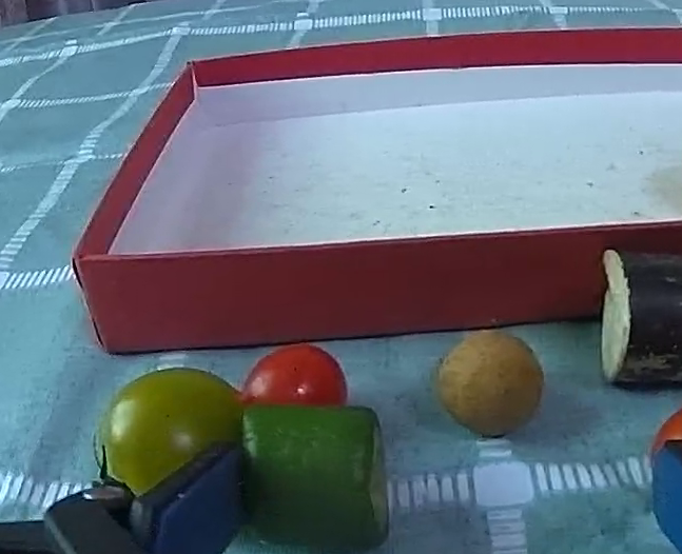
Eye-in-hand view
Q1. Please identify which of the red tray at x=309, y=287 and the green tomato at x=167, y=423 is nearest the camera.
A1. The green tomato

Q2. Report the point-to-point distance between the green tomato at x=167, y=423 and the red tray at x=309, y=287.
A2. About 2.7 inches

Q3. Please tell me the depth of the surface at x=424, y=92 as seen from the camera.
A3. About 14.8 inches

Q4. Give the 3D distance separating the surface at x=529, y=539 and the surface at x=639, y=228.
A4. About 3.6 inches

Q5. If you stretched a string from the surface at x=589, y=354 straight to the surface at x=616, y=506, how long would it be?
A5. About 2.2 inches

Q6. Depth order question: does the surface at x=529, y=539 come after the surface at x=589, y=354 going away from the camera?
A6. No

